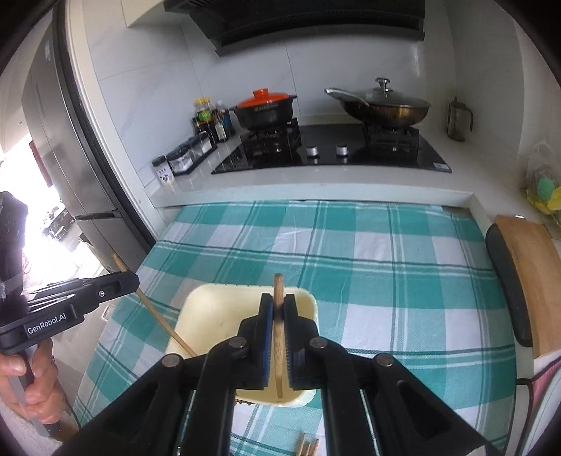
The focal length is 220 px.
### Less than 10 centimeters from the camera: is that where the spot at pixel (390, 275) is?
no

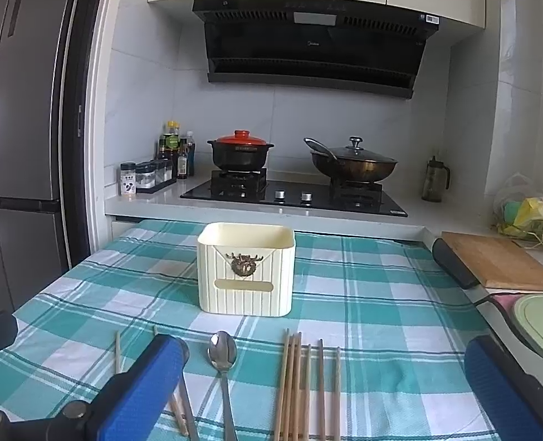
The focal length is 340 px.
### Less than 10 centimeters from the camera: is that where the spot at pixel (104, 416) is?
yes

